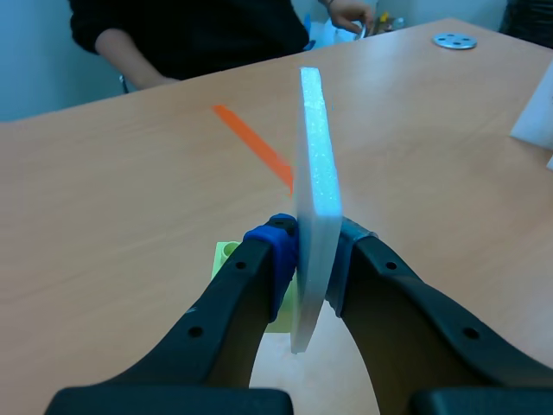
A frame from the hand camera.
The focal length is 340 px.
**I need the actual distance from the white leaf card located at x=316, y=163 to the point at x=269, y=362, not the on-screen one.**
164 mm

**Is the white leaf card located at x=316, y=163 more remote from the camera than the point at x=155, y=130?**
No

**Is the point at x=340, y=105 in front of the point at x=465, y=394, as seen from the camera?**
No

